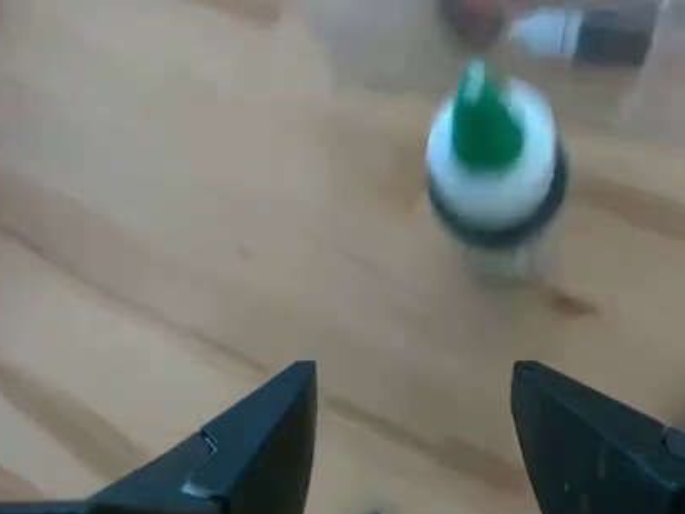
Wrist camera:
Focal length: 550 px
- Approach-axis distance from fingertips to the green-capped bottle located at x=493, y=167, please. Answer in cm.
- 2.1cm
- In the end effector frame, what up/down move lines me up with the green-capped bottle located at x=493, y=167 in cm?
- 4.2cm up
- What lateral offset do the fingertips have to make up to be aligned with the green-capped bottle located at x=493, y=167 in cm?
- 1.4cm to the right
